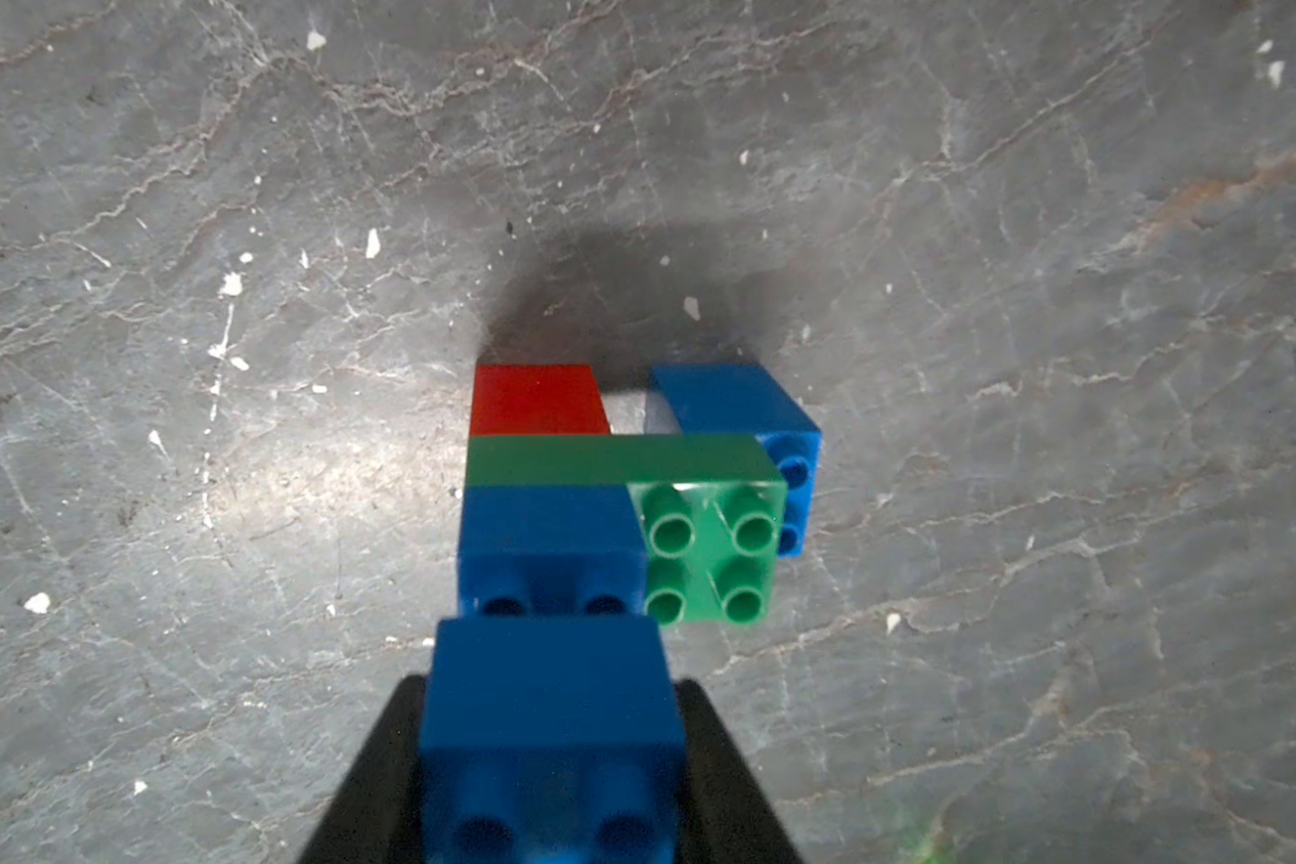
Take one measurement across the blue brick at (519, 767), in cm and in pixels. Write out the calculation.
Actual size ≈ 2.9 cm
Edges: (421, 767), (684, 767)
Apparent size = 684 − 421 = 263 px
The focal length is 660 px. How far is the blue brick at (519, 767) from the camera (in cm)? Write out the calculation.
Distance from the camera = focal length × actual size ÷ apparent size = 660 × 2.9 ÷ 263 = 7.3 cm
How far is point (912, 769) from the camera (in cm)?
24.0
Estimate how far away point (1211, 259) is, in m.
0.184
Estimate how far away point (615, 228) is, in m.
0.170
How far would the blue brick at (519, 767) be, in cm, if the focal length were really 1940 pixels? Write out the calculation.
Distance from the camera = focal length × actual size ÷ apparent size = 1940 × 2.9 ÷ 263 = 21.4 cm
